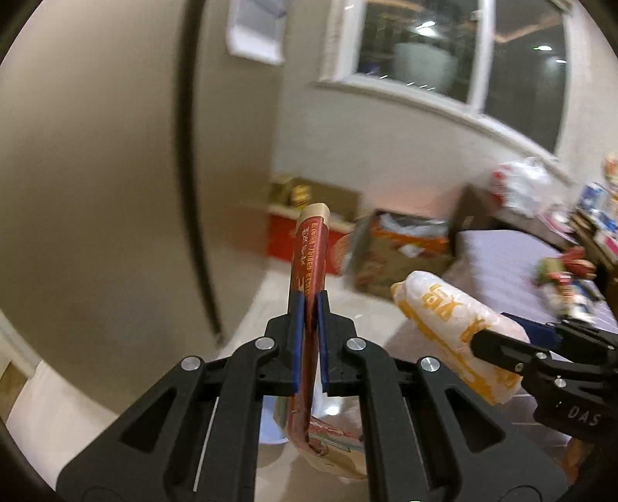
Q1. need distance the spot at x=289, y=146 to the spot at x=193, y=73
In meters, please.
A1. 0.881

Q2. what is distance of the spot at x=146, y=143 to the camera
In meters, please.
A2. 0.292

Q3. Which is closer: the spot at x=289, y=146, the spot at x=193, y=73?
A3. spot at x=193, y=73

Q4. What's nearer the camera in this picture, the spot at x=159, y=305 or the spot at x=345, y=287?
A4. spot at x=159, y=305

Q5. What's the distance from my viewpoint to the spot at x=333, y=154? In meters, please.
A5. 1.138

Q6. Say the depth of the spot at x=349, y=123. In meters, please.
A6. 1.033

Q7. What's the distance between the spot at x=349, y=123 and the spot at x=333, y=154? In meters, please.
A7. 0.178

